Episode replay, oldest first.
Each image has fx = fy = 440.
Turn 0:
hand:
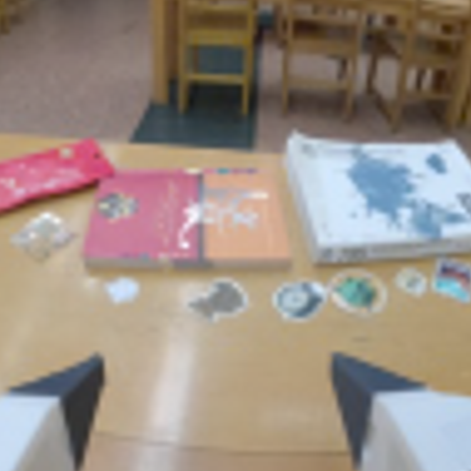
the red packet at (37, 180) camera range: 55 cm.
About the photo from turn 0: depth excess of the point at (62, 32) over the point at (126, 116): 108 cm.
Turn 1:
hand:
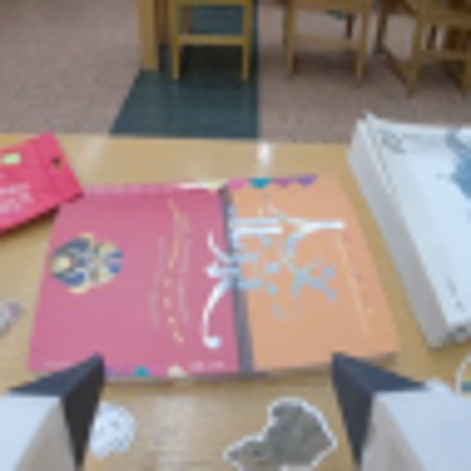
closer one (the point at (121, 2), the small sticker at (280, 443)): The small sticker at (280, 443).
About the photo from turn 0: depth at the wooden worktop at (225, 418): 35 cm.
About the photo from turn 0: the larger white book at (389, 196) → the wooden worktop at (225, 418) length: 34 cm.
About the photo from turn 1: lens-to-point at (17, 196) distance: 34 cm.
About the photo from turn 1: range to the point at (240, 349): 25 cm.
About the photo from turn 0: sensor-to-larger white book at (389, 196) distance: 53 cm.
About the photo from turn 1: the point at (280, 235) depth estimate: 31 cm.
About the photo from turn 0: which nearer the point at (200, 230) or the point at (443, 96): The point at (200, 230).
